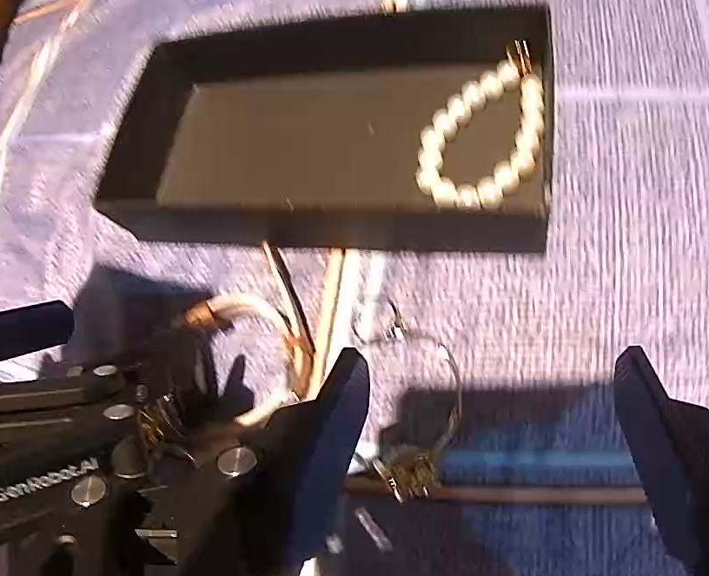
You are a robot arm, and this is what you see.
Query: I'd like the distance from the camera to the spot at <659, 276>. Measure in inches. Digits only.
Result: 6.8
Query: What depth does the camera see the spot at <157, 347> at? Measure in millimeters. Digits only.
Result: 173
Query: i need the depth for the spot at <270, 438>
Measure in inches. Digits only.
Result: 3.8
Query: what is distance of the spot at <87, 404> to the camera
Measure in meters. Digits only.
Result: 0.128
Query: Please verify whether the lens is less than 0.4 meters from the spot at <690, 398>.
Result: Yes
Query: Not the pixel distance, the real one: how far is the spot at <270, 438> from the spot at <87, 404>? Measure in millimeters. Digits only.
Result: 65
